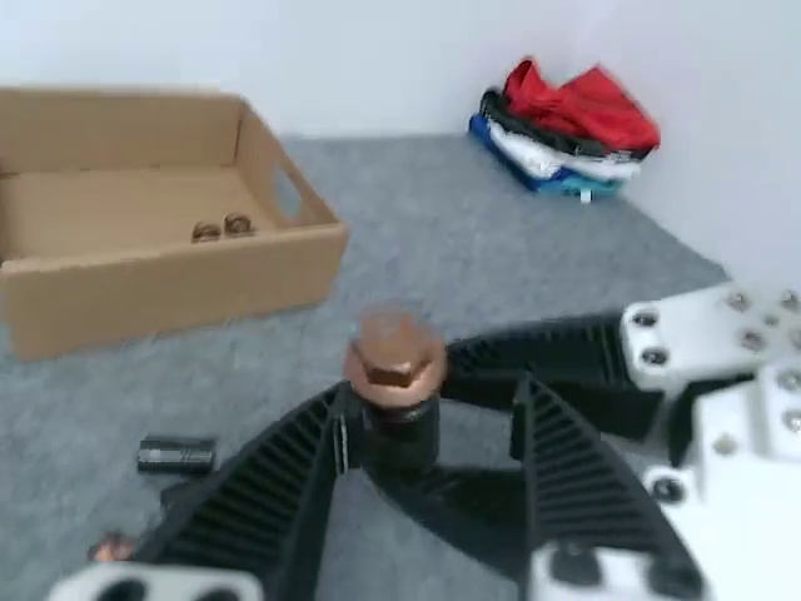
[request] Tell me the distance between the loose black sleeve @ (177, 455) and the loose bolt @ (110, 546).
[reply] About 5.1 cm, straight-line.
